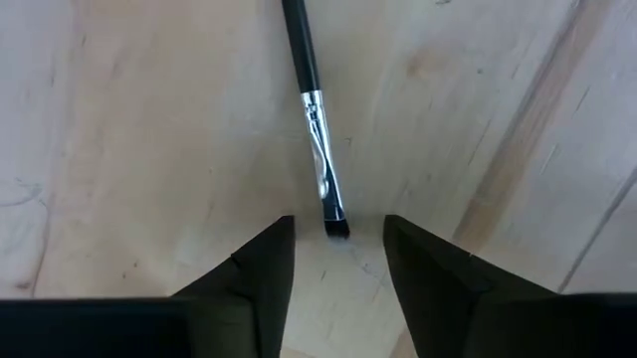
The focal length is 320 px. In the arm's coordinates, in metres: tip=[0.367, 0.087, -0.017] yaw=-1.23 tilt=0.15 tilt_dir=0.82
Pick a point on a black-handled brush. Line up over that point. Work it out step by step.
Black-handled brush: at (314, 118)
Spot straight below the gripper: (349, 231)
Error right in the image: about -0.010 m
Error up in the image: about 0.038 m
Image right, in the arm's axes = (cos(yaw), sin(yaw)) = (cos(-1.23), sin(-1.23)) = (0.334, -0.942)
Image up, in the arm's axes = (-sin(yaw), cos(yaw)) = (0.942, 0.334)
Move = error right * image right + error up * image up = -0.010 * (0.334, -0.942) + 0.038 * (0.942, 0.334) = (0.032, 0.022) m
Goal = tip + move = (0.367, 0.087) + (0.032, 0.022) = (0.399, 0.109) m
Distance to move = sqrt(0.032^2 + 0.022^2) = 0.039 m
Lined up before moving (within 0.02 m)? 0.039 >= 0.02, so no
